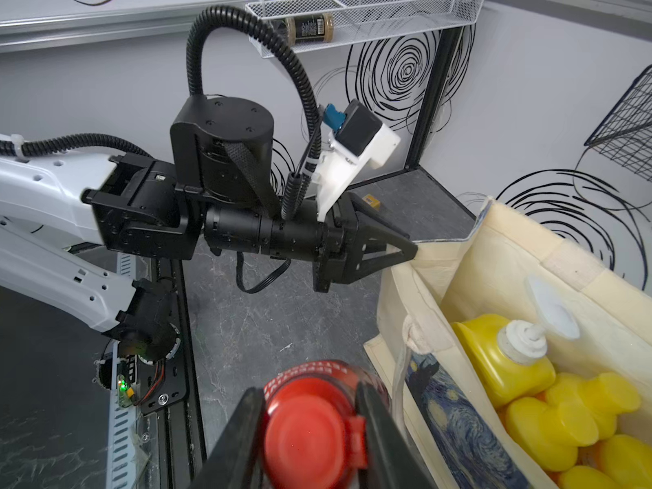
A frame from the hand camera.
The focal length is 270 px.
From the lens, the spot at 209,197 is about 21.1 cm away.
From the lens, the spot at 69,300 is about 31.4 cm away.
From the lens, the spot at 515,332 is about 26.8 cm away.
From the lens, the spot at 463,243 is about 29.7 cm away.
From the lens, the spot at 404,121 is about 79.3 cm away.
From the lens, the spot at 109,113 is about 47.3 cm away.
